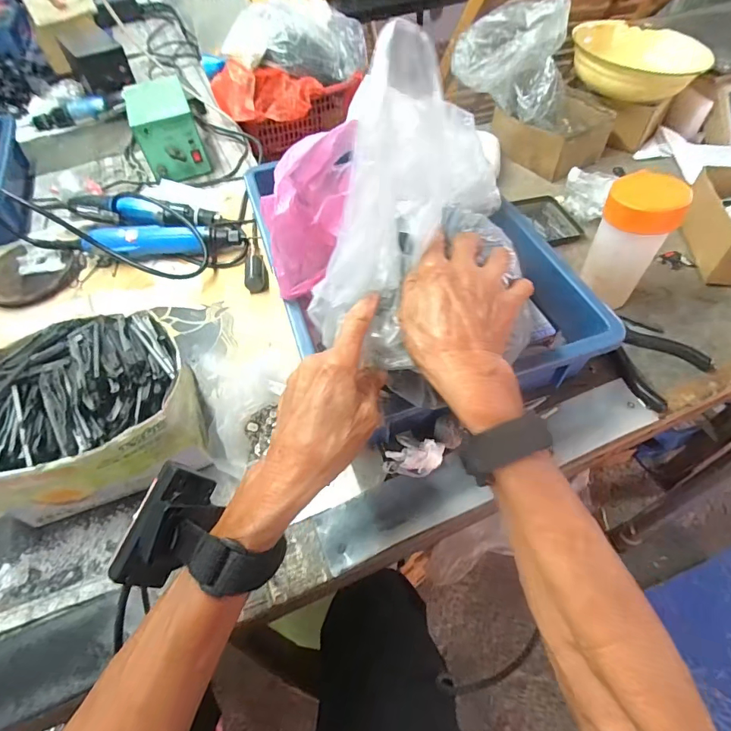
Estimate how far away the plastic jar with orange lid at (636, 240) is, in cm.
46.7
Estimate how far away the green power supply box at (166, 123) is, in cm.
70.3
